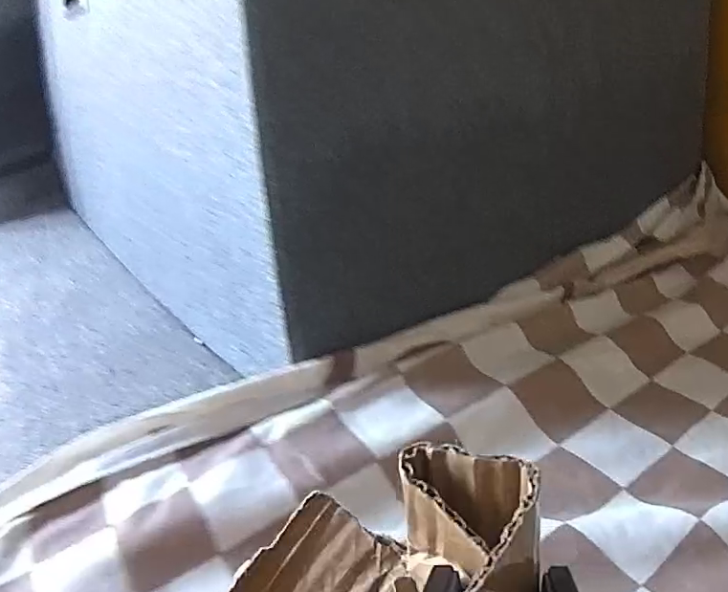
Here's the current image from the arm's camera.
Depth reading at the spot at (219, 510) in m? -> 0.276 metres
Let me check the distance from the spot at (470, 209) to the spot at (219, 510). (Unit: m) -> 0.201 metres
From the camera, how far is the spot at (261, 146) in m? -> 0.310 metres
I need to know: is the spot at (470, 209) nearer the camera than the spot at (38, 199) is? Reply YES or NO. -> YES
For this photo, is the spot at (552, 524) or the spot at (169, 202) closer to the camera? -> the spot at (552, 524)
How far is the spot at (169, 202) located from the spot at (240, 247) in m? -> 0.108 metres
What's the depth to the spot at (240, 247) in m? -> 0.361 metres
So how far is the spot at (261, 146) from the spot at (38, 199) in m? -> 0.772 metres
